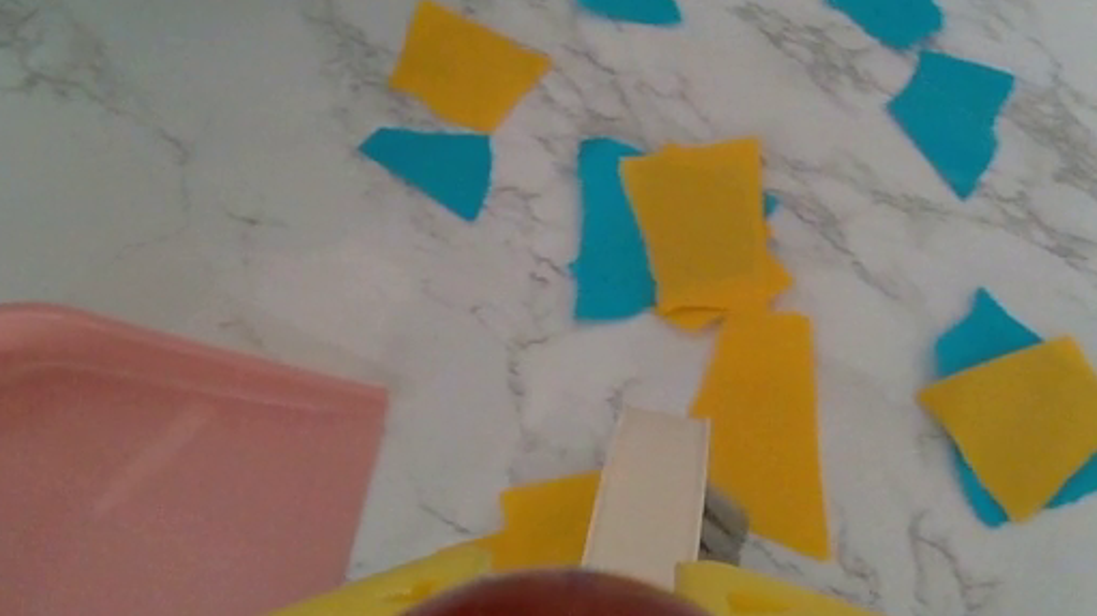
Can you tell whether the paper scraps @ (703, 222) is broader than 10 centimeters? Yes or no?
No
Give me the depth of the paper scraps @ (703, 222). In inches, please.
About 11.9 inches
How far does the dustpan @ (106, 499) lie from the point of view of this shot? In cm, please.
About 24.4 centimeters
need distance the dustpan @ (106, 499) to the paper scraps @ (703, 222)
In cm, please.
About 20.9 centimeters
